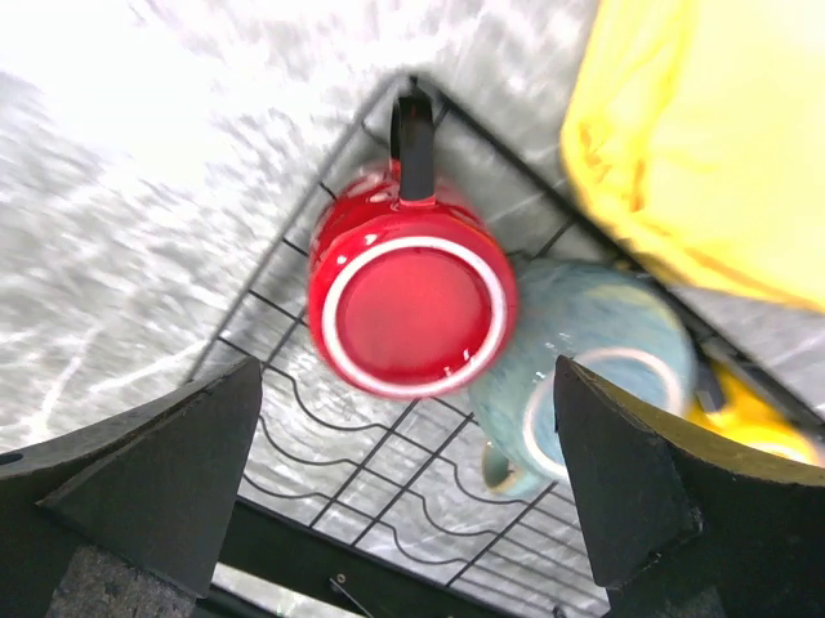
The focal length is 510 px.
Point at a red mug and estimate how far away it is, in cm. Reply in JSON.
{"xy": [410, 299], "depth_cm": 19.0}
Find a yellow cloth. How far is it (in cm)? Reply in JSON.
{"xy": [709, 129], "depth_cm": 24.9}
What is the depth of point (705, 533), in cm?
6.8
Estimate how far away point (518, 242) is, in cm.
30.3
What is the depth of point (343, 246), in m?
0.182
